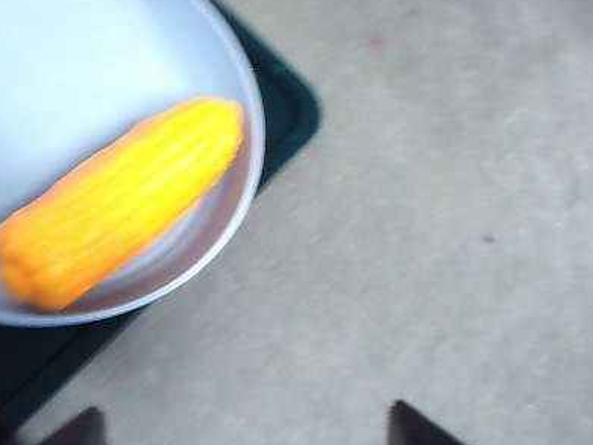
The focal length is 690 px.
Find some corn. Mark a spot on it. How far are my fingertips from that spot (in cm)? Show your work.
Where the fingertips would meet: pixel (253, 423), depth ≈ 12.3 cm
Corn: pixel (119, 201), depth ≈ 29.3 cm
Forward = object depth - fingertip depth = 29.3 - 12.3 = 17.0 cm
Right of the fingertips ≈ -5.6 cm
Down from the fingertips ≈ -5.4 cm
Total distance = √(forward² + right² + down²) = √(17.0² + (-5.6)² + (-5.4)²) = 18.7 cm
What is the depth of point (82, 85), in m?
0.351
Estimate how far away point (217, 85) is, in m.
0.355
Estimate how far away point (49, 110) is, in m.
0.342
